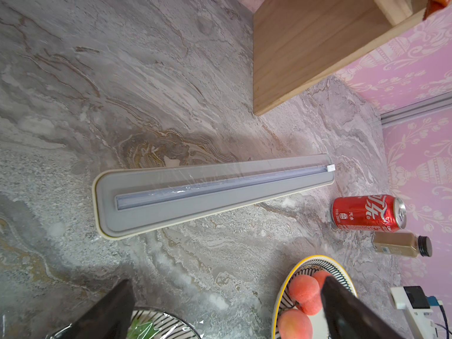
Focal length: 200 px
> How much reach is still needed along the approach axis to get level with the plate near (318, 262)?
Roughly 18.0 centimetres
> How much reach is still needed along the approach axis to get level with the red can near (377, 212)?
Roughly 23.3 centimetres
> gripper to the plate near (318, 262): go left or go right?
Right
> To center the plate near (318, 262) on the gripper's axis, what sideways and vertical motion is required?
15.5 centimetres right; 19.6 centimetres down
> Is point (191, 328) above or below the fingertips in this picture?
Below
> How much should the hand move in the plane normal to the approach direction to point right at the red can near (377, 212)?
27.3 centimetres right; 13.5 centimetres down
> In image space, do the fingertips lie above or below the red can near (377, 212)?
Below
